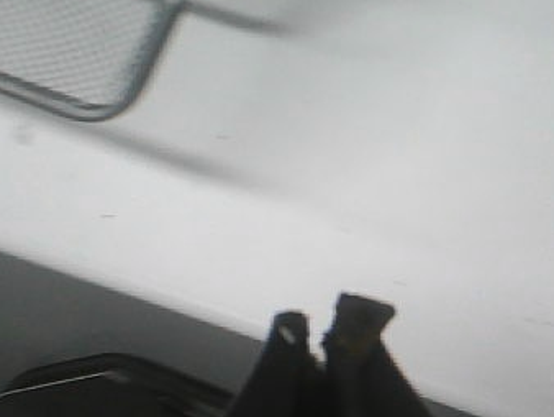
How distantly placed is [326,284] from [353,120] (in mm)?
71

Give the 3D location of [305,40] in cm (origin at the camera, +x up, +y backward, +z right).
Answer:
(7.4, -35.2, 1.3)

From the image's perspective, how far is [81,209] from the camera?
367 mm

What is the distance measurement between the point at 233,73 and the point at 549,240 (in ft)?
0.501

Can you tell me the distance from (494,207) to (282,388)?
25.7 centimetres

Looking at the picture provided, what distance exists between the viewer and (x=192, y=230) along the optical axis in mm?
356

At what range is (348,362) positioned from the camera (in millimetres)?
96

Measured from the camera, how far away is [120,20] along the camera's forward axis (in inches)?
14.57

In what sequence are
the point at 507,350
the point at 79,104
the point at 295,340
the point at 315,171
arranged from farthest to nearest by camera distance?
the point at 315,171 → the point at 507,350 → the point at 79,104 → the point at 295,340

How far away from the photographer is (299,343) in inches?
3.95

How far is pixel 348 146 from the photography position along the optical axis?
34.5 centimetres

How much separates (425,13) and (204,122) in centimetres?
10.8

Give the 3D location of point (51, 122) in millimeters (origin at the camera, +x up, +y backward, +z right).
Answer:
(40, -373, -103)

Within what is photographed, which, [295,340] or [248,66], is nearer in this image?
[295,340]

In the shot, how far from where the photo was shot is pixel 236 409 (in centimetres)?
8.7

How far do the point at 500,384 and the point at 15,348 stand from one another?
95.5 cm

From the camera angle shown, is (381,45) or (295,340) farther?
(381,45)

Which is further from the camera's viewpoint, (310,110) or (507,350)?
(310,110)

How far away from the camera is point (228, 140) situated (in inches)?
14.01

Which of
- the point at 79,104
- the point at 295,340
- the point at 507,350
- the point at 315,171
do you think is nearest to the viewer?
the point at 295,340

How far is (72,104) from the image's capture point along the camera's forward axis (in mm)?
264

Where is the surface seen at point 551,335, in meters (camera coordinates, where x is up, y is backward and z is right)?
(-0.050, -0.322, 0.109)

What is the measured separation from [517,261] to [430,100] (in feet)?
0.248
